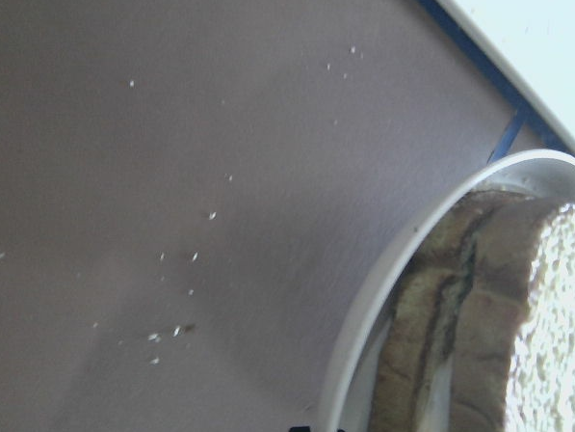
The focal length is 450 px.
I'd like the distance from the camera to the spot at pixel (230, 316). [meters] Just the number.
0.211

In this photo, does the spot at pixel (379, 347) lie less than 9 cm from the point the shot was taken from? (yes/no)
no

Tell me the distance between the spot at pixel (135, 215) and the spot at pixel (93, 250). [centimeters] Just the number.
2.1

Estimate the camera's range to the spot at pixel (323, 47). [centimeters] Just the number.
20.9

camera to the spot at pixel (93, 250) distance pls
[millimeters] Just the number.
182

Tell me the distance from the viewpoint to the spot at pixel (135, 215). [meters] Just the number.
0.187

